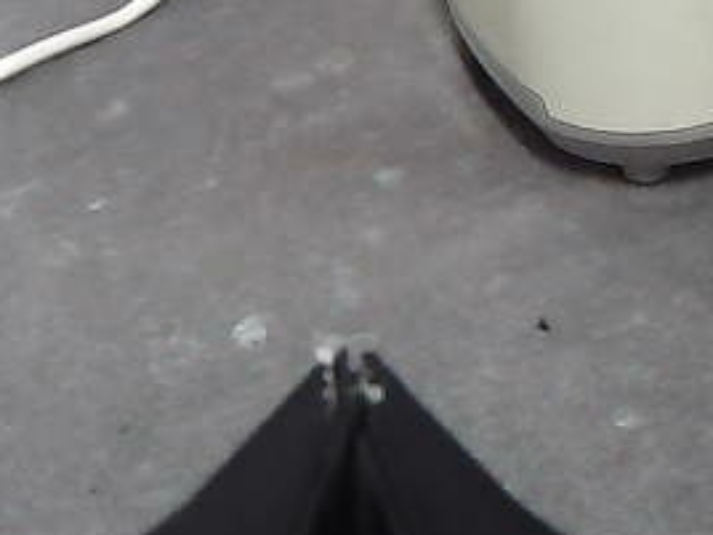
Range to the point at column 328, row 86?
Depth: 426 millimetres.
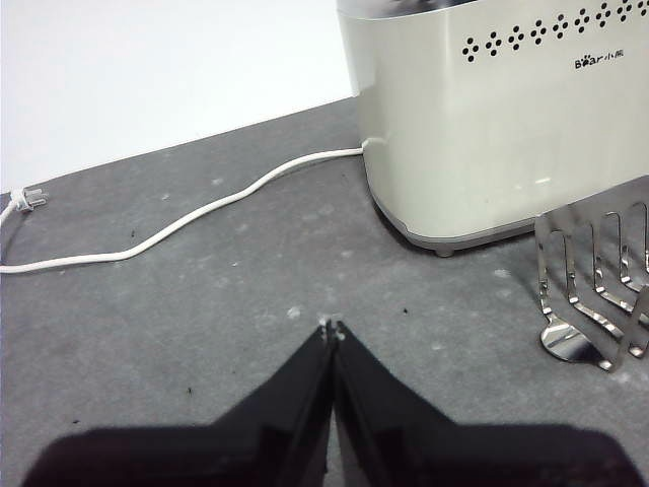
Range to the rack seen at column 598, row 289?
Depth: 286 millimetres.
